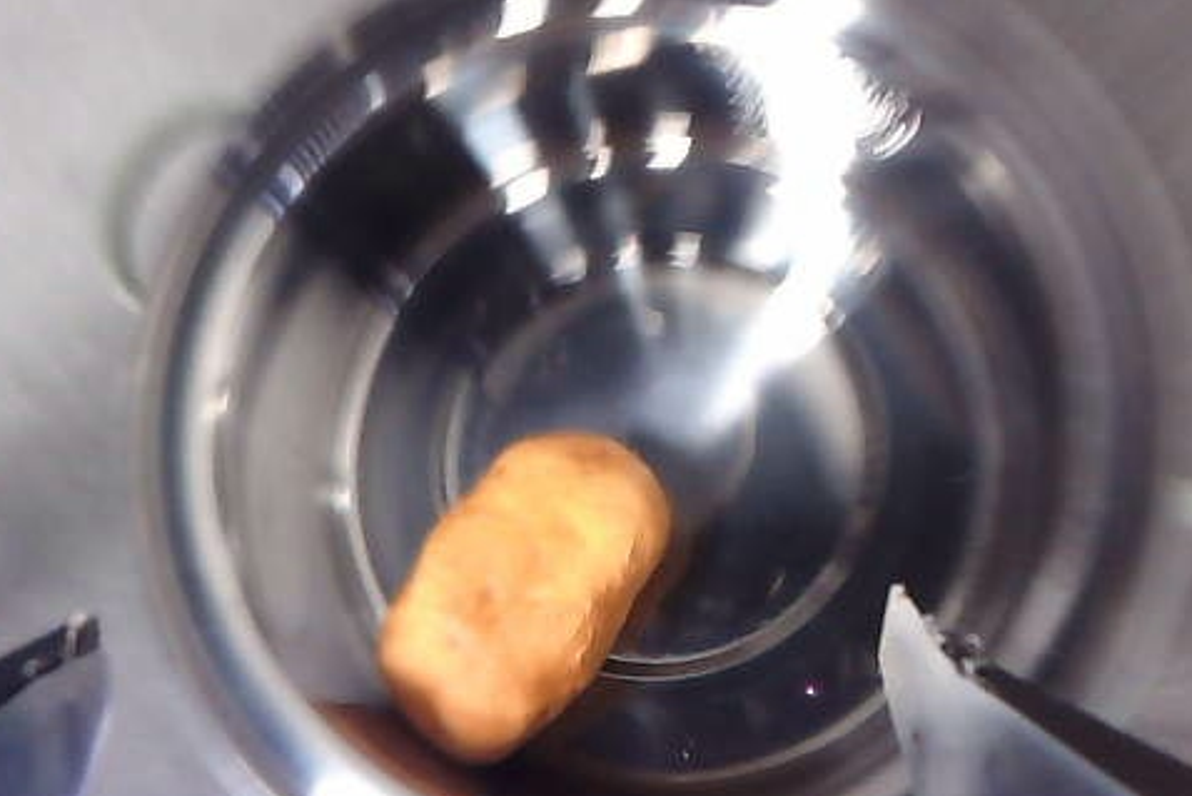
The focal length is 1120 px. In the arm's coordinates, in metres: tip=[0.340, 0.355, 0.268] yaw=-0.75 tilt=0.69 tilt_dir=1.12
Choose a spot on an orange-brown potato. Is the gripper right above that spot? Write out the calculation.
Orange-brown potato: pixel (524, 592)
Where the gripper would land: (655, 712)
Offset right in the picture ~ -0.027 m
Offset up in the picture ~ 0.027 m
Picture right, in the arm's axes = (cos(yaw), sin(yaw)) = (cos(-0.75), sin(-0.75)) = (0.732, -0.682)
Picture up, in the arm's axes = (-sin(yaw), cos(yaw)) = (0.682, 0.732)
Move = offset right * picture right + offset up * picture up = -0.027 * (0.732, -0.682) + 0.027 * (0.682, 0.732) = (-0.001, 0.038) m
Target = tip + move = (0.340, 0.355) + (-0.001, 0.038) = (0.339, 0.393) m
Distance to move = sqrt((-0.001)**2 + 0.038**2) = 0.038 m
Lined up (within 0.02 m)? 0.038 >= 0.02, so no
